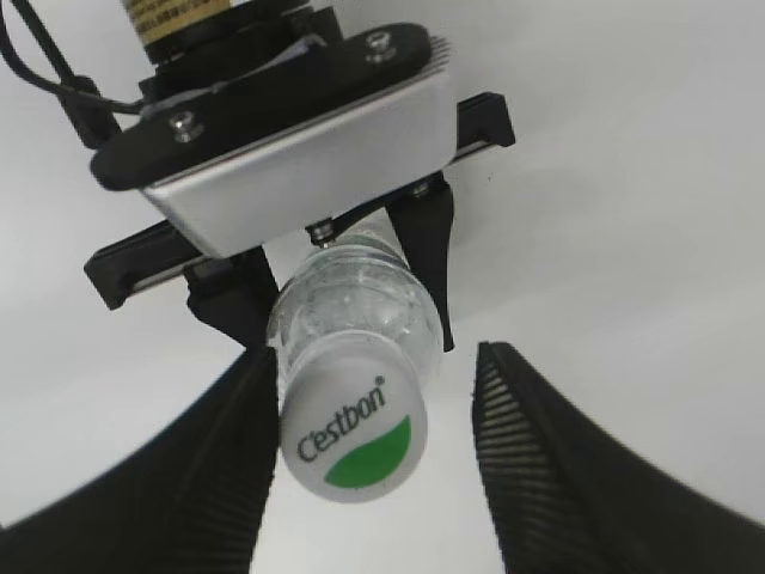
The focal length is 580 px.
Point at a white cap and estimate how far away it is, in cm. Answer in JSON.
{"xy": [354, 419], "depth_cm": 11.5}
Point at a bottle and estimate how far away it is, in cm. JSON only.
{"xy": [362, 353], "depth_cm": 11.7}
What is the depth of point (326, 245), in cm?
19.5
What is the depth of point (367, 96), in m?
0.118
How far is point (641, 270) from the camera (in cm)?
29.6
